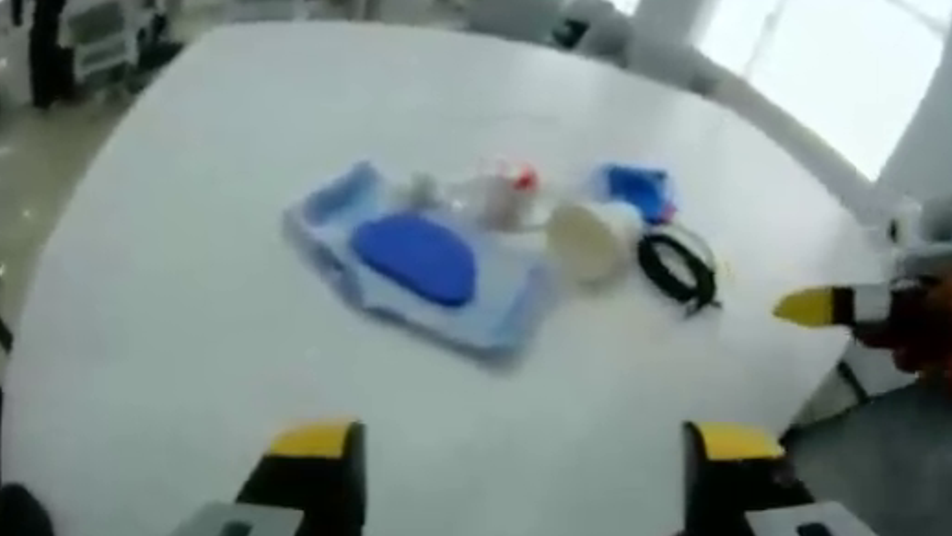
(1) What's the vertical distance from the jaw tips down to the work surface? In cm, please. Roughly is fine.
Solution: I'd estimate 11 centimeters.
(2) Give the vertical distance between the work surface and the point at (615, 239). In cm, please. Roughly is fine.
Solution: It's 5 centimeters up.
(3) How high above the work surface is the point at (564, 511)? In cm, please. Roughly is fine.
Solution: It's 0 centimeters up.
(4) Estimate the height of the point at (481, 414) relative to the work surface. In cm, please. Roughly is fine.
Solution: Its height is 0 centimeters.
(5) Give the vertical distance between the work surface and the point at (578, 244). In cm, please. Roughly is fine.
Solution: It's 3 centimeters up.
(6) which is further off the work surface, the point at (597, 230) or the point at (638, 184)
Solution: The point at (597, 230) is higher.
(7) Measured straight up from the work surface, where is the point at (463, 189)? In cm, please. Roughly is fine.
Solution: It's 3 centimeters up.
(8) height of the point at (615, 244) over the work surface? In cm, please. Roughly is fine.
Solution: It's 5 centimeters up.
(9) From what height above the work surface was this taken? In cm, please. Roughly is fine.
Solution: It's 22 centimeters up.
